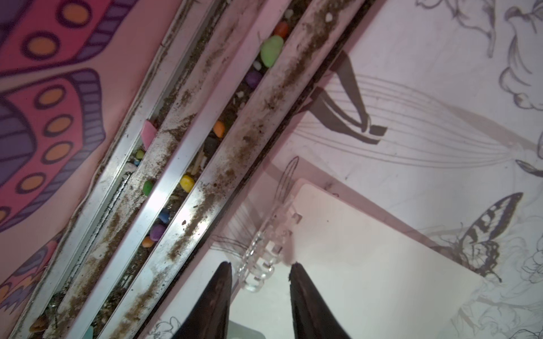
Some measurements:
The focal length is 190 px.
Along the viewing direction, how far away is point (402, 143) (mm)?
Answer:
~99 millimeters
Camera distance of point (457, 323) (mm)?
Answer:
~139 millimeters
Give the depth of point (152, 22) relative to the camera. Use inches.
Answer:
~3.9 inches
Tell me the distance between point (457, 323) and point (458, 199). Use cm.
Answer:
~9.8 centimeters
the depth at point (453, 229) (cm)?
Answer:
~11.7 centimeters
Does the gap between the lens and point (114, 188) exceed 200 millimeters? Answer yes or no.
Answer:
no
